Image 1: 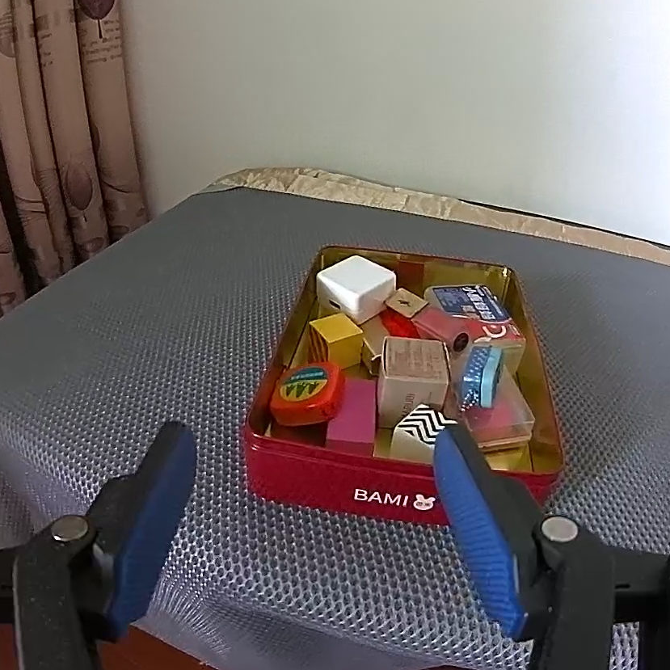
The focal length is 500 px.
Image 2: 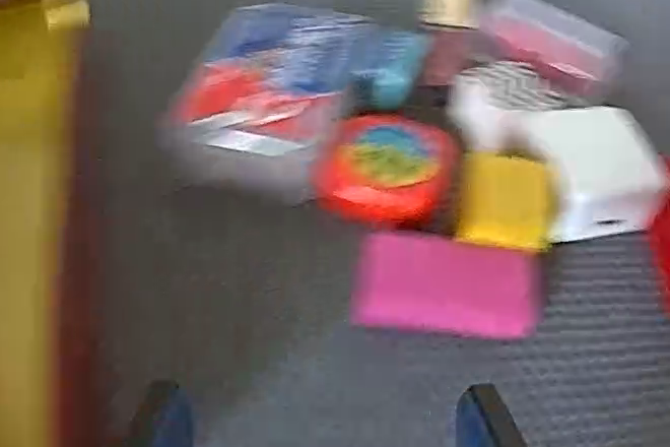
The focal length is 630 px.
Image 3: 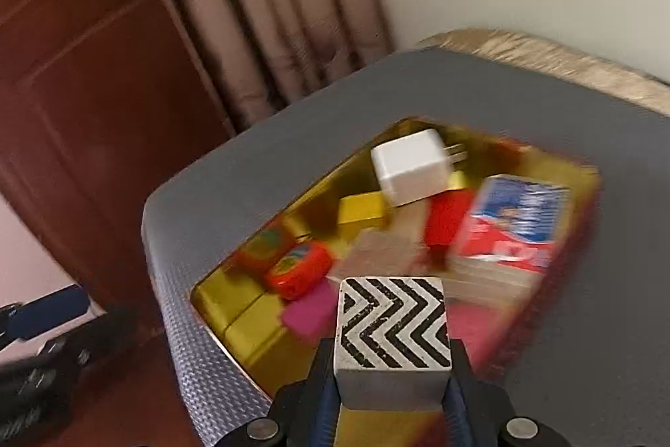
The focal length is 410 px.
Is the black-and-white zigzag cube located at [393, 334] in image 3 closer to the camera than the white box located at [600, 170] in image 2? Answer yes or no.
yes
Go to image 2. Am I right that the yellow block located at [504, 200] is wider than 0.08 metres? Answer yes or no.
no
